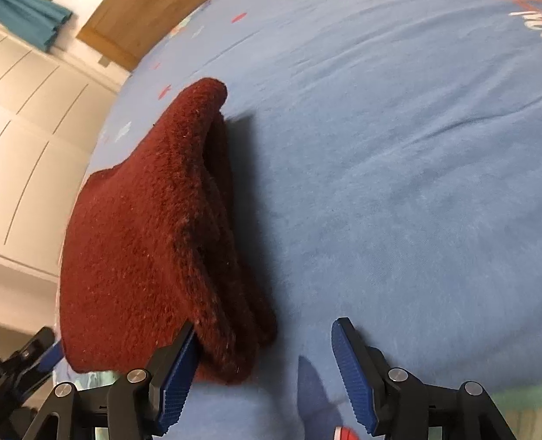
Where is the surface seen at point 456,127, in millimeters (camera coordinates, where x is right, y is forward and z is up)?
(116, 135, 63)

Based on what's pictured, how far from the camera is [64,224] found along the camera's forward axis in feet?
3.34

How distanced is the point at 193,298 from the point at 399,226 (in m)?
0.11

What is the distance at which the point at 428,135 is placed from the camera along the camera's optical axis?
145mm

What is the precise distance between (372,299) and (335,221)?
0.05 meters

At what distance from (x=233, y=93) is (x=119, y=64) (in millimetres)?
1659

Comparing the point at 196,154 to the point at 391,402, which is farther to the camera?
the point at 196,154

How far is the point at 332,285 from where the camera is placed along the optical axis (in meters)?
0.14

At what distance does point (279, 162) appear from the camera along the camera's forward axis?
0.694 feet

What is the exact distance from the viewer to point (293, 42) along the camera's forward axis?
0.29 metres

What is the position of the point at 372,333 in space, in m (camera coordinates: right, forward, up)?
(0.052, 0.121, -0.056)

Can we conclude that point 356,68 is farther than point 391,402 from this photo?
Yes

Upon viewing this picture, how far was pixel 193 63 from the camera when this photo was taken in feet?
1.65

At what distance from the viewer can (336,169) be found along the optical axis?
0.18 meters

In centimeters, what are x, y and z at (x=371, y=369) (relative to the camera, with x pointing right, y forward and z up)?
(3.4, 7.7, -5.0)

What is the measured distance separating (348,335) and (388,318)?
32 millimetres

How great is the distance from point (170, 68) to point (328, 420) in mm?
779

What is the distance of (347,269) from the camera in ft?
0.47

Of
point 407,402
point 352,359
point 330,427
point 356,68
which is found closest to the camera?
point 407,402

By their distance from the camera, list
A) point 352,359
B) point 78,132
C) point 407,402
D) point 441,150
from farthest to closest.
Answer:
1. point 78,132
2. point 441,150
3. point 352,359
4. point 407,402

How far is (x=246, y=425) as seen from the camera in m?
0.13

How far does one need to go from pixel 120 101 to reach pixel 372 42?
1.13 metres

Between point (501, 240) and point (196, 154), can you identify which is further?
point (196, 154)
